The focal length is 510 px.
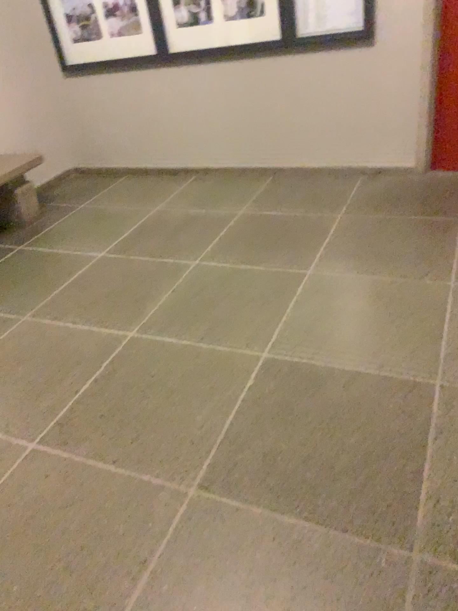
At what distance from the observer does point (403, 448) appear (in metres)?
1.64

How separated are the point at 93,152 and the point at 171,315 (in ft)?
8.34

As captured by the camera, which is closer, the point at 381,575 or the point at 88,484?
the point at 381,575

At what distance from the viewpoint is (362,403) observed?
1830 mm

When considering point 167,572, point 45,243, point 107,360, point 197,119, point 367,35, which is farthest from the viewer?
point 197,119

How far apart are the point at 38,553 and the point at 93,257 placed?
6.44 feet

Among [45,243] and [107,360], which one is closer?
[107,360]

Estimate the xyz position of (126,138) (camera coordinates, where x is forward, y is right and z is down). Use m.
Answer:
(4.25, -0.85, -1.35)

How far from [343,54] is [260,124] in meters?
0.76

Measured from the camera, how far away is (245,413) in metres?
1.87

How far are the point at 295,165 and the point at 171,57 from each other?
121cm

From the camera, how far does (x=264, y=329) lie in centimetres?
230

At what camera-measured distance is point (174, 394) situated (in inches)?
79.5

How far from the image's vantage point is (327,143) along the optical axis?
11.9 feet

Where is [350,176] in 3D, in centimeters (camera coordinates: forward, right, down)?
(359, 87, -87)

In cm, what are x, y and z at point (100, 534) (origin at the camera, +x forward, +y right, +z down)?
(154, -39, 72)

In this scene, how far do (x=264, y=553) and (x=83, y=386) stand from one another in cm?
107

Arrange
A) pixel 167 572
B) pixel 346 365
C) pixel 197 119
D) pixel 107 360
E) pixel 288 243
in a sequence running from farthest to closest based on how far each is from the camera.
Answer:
1. pixel 197 119
2. pixel 288 243
3. pixel 107 360
4. pixel 346 365
5. pixel 167 572

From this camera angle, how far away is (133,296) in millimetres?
2705

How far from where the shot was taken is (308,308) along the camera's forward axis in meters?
2.39

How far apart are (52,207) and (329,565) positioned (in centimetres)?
351

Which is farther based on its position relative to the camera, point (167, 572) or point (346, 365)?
point (346, 365)

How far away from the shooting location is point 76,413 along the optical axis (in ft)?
6.59
